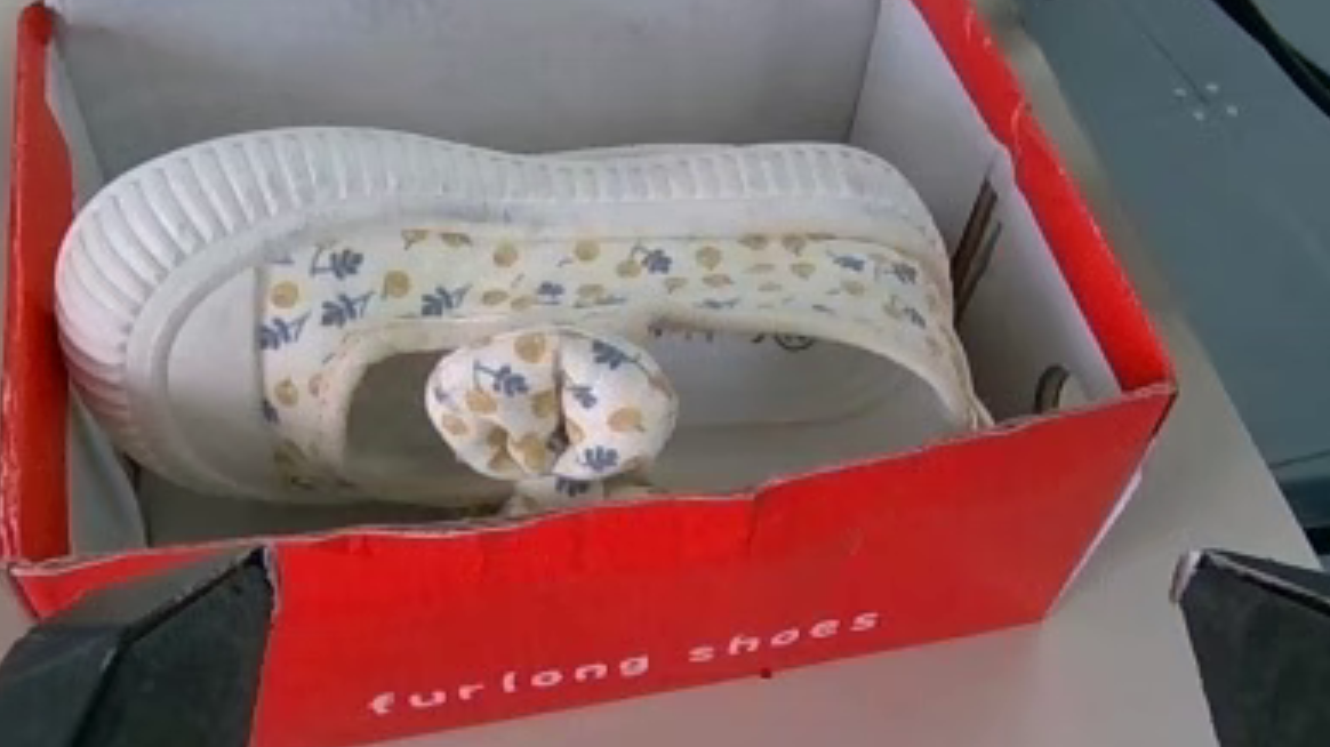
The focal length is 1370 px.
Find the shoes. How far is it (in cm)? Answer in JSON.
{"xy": [522, 337], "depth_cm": 25.8}
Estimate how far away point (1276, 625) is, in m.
0.091
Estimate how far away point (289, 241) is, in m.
0.267
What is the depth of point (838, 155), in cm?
30.7
